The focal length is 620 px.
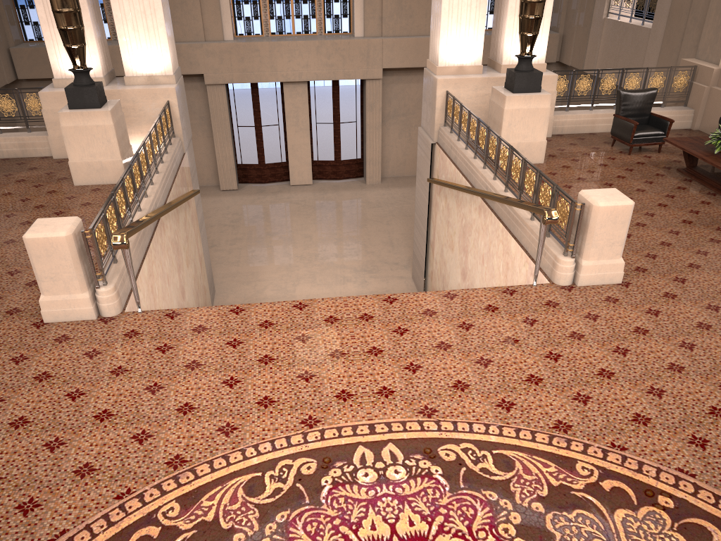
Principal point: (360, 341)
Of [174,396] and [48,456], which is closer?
[48,456]

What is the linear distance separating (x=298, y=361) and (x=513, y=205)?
282 centimetres

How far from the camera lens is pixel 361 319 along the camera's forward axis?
543cm

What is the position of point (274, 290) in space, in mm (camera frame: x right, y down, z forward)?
(-1688, -1001, 12139)

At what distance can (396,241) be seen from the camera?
1402 cm

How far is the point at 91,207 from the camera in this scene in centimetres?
776

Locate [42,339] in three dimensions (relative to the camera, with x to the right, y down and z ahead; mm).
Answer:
(-2670, -22, 5211)

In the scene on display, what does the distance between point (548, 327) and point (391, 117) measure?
13.1 m

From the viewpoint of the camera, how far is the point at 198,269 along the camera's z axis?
397 inches

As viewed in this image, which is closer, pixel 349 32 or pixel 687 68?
pixel 687 68

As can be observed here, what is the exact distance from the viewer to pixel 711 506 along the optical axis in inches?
143

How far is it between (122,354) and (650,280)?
16.0 ft

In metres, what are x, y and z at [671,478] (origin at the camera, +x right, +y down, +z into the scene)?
(1.92, 0.85, 3.83)

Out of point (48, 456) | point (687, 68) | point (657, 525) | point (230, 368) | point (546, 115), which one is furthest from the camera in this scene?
point (687, 68)

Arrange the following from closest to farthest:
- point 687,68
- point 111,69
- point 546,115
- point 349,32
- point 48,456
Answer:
point 48,456 → point 546,115 → point 111,69 → point 687,68 → point 349,32

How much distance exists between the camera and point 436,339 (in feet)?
16.9

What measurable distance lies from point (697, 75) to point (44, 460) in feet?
37.2

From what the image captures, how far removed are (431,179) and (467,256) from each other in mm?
1634

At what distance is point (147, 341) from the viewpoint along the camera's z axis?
16.9 feet

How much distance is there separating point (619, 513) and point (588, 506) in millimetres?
176

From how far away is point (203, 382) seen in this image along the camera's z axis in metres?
4.68

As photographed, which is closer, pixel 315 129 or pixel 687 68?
pixel 687 68

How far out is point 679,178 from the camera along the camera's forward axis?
27.8ft
